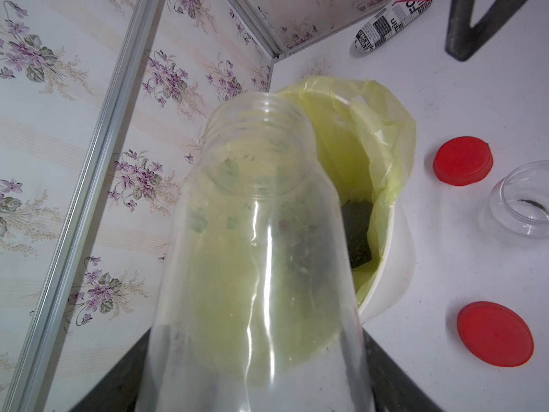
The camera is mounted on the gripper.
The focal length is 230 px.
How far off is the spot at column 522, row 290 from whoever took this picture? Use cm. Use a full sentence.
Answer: From the lens, the spot at column 522, row 290 is about 33.7 cm away.
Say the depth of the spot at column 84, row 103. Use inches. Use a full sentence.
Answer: The estimated depth of the spot at column 84, row 103 from the camera is 15.4 in.
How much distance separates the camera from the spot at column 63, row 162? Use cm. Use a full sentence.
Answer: The spot at column 63, row 162 lies at roughly 36.8 cm from the camera.
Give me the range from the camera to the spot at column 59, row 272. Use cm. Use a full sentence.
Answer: Looking through the camera, the spot at column 59, row 272 is about 32.9 cm away.
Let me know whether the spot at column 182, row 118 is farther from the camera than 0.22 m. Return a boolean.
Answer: True
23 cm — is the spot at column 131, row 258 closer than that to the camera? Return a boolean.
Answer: False
